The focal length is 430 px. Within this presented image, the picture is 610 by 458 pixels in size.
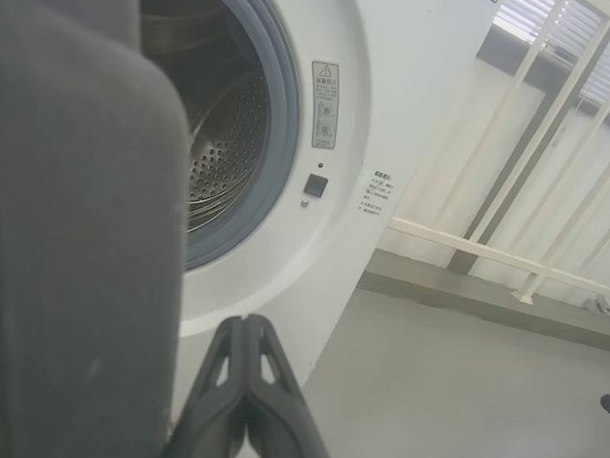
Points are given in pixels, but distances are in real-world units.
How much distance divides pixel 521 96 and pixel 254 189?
1.163 m

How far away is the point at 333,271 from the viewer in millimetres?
504

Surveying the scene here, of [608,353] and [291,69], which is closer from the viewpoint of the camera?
[291,69]

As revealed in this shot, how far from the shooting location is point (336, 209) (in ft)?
1.577

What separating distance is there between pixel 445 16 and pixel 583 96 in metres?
1.131

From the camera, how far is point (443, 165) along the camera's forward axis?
1.427 metres

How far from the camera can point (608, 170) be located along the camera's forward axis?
142.5 centimetres

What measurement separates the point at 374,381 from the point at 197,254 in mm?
669

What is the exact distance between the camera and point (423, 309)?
1451 mm

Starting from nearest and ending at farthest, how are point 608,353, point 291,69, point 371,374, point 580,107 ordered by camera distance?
point 291,69 < point 371,374 < point 580,107 < point 608,353

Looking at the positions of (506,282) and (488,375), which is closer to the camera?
(488,375)

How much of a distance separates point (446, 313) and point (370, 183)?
1.151m

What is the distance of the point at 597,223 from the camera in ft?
5.039

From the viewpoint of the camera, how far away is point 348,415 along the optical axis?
84.1 cm

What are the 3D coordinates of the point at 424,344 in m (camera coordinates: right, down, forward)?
(0.332, 0.327, 1.236)

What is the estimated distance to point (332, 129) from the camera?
449mm

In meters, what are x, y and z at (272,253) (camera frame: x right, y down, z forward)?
(-0.039, 0.029, 0.491)

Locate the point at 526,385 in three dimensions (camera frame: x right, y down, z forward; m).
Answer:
(0.610, 0.436, 1.238)

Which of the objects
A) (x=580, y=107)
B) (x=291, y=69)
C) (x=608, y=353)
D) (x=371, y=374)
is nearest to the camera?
(x=291, y=69)

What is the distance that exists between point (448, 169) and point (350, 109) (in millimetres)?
1069

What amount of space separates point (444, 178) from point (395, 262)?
33.9cm

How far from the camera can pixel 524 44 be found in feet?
3.956

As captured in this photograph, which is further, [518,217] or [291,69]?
[518,217]
